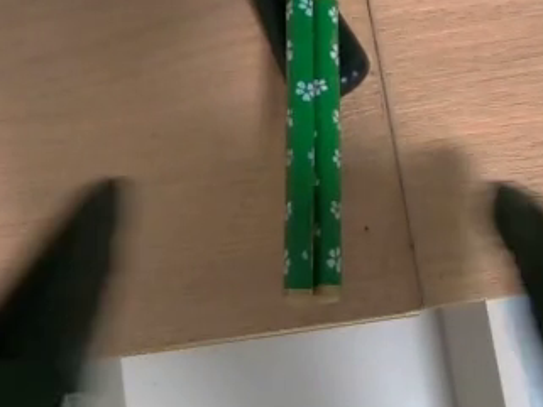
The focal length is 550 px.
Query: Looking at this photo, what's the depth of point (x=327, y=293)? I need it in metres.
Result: 0.142 m
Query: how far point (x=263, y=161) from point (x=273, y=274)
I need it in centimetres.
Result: 3.2 cm
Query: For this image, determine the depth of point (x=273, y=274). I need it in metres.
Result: 0.153 m
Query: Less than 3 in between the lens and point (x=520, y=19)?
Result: no
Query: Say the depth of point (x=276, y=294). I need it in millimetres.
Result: 152 mm
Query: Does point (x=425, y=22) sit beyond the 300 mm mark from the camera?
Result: no
